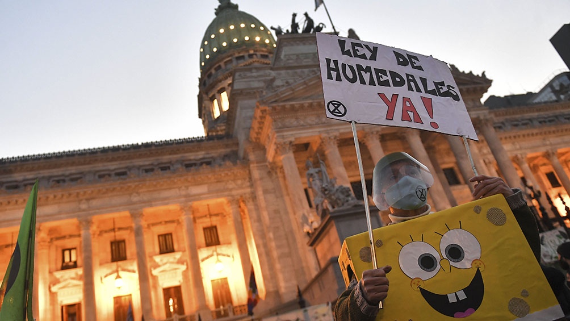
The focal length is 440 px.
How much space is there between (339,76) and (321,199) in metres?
12.2

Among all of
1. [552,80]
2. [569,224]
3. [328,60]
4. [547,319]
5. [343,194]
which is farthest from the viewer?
[552,80]

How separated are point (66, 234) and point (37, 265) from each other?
2.91 metres

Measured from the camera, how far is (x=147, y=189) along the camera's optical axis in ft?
98.7

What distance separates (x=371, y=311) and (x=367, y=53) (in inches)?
104

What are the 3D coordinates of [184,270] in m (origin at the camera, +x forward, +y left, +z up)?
(31.00, 7.04, -7.70)

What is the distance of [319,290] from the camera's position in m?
18.8

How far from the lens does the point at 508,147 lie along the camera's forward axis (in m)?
38.7

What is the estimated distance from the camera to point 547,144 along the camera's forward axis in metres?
39.8

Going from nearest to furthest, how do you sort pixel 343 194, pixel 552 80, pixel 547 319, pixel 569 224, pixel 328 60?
pixel 547 319 → pixel 328 60 → pixel 343 194 → pixel 569 224 → pixel 552 80

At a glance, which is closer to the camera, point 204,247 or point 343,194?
point 343,194

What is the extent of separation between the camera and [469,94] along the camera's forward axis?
3192 centimetres

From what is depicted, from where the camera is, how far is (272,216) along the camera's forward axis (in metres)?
28.8

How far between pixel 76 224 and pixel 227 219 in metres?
10.3

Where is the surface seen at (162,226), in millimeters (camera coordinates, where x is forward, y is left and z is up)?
(32188, 8927, -4805)

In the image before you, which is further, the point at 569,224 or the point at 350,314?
the point at 569,224

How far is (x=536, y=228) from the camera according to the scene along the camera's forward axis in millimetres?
3441

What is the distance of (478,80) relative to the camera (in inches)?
1249

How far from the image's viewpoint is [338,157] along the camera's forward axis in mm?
27359

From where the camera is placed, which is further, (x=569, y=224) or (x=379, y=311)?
(x=569, y=224)

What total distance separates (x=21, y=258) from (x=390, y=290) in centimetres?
442

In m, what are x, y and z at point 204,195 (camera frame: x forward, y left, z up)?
(30.66, 5.58, -2.41)

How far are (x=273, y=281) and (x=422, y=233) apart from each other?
1027 inches
